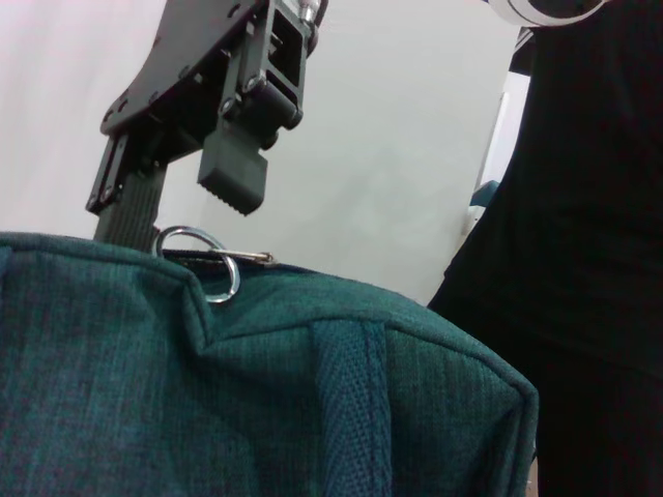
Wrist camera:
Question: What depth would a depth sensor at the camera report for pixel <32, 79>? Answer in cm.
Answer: 69

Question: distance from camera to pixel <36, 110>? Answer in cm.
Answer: 72

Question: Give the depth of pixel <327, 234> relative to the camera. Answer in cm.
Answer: 151

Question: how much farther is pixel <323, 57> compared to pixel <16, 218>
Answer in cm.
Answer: 71

